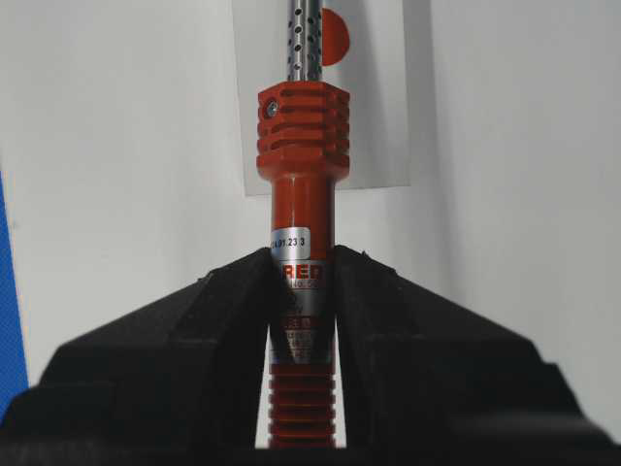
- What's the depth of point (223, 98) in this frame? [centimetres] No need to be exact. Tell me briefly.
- Point (223, 98) lies at roughly 23 centimetres from the camera.
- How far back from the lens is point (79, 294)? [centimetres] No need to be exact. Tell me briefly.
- Point (79, 294) lies at roughly 24 centimetres from the camera.
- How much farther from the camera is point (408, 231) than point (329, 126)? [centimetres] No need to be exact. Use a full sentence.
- The camera's distance to point (408, 231) is greater than its distance to point (329, 126) by 8 centimetres.
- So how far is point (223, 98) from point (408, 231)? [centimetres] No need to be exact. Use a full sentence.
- In the real scene, point (223, 98) and point (408, 231) are separated by 8 centimetres, point to point.
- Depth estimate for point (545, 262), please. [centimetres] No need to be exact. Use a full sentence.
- The distance from the camera to point (545, 262) comes out to 24 centimetres.
